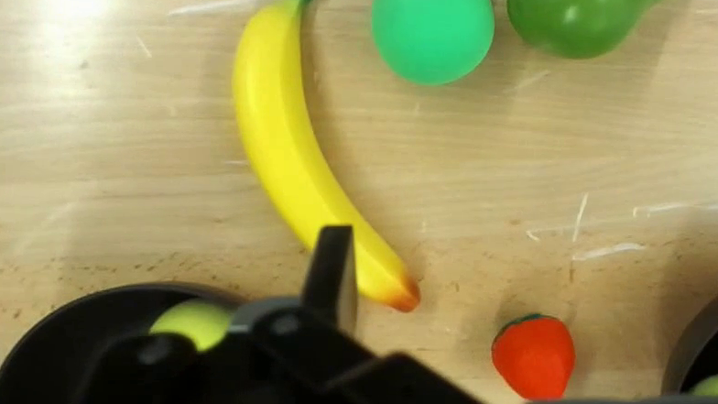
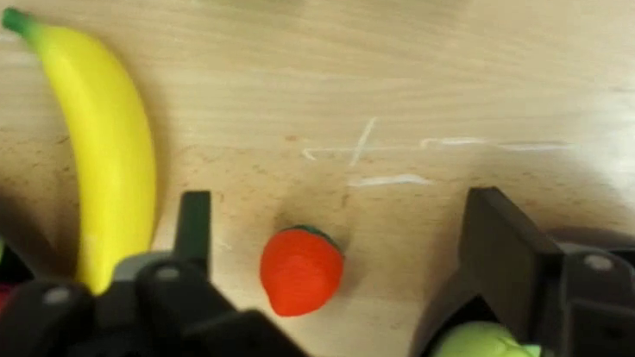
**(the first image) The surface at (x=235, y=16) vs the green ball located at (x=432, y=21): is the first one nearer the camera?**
No.

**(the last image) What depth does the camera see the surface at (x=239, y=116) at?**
Around 33.4 cm.

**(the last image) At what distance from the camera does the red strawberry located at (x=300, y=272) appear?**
Around 32.1 cm.

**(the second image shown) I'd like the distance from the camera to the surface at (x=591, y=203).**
Around 34.6 cm.

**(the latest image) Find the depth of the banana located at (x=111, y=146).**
Around 29.9 cm.

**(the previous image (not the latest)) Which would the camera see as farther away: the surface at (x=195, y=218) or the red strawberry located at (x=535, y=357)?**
The surface at (x=195, y=218).

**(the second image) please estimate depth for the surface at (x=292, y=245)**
Around 32.5 cm.

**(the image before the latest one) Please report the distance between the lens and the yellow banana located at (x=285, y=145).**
Around 35.0 cm.

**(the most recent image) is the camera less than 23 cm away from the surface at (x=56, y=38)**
No.

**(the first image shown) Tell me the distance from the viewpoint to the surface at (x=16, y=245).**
Around 42.1 cm.

